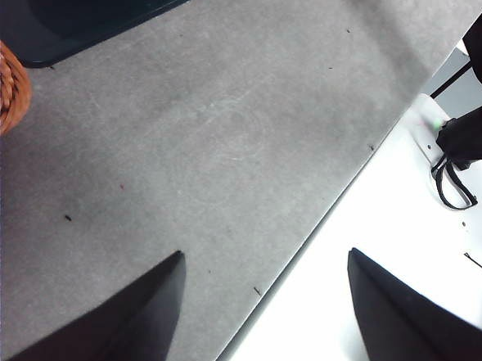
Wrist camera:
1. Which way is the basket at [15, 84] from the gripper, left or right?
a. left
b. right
a.
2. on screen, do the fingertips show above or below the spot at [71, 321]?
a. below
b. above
b.
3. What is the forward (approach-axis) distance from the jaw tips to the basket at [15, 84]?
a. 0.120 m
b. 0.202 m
a.
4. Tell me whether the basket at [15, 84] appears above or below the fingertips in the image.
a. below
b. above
b.
